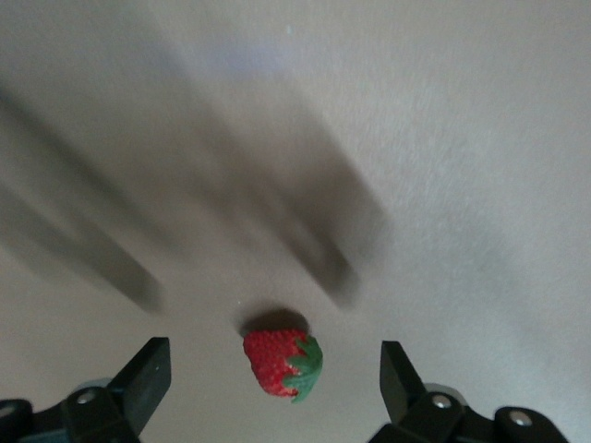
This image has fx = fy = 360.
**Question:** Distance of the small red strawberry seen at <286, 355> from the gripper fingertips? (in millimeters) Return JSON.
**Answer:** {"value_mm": 6}

